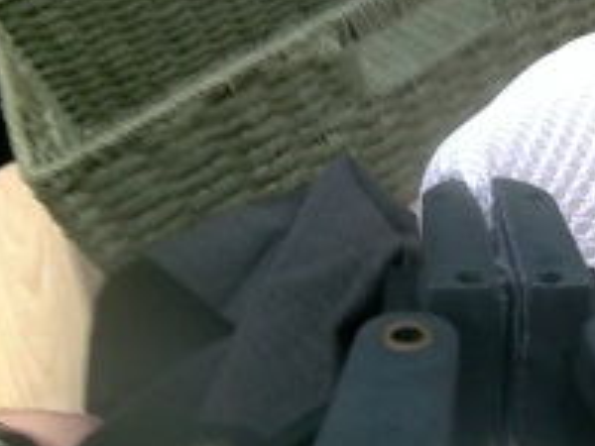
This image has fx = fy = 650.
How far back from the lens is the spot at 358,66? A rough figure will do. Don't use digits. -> Thirty centimetres.
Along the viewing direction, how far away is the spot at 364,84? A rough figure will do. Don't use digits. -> Thirty-one centimetres.
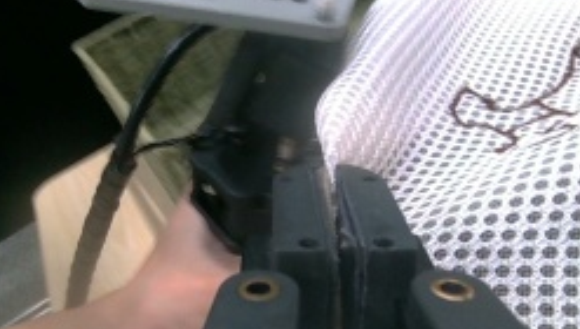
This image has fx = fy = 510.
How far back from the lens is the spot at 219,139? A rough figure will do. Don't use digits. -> Seventeen centimetres.
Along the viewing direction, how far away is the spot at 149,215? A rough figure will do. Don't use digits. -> Forty-four centimetres.
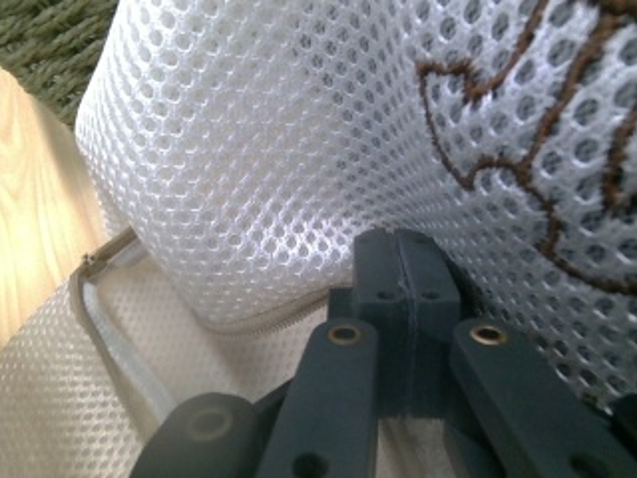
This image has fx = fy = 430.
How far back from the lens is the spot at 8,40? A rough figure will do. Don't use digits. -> Nineteen centimetres.
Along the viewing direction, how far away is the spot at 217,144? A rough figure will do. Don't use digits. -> Thirteen centimetres.
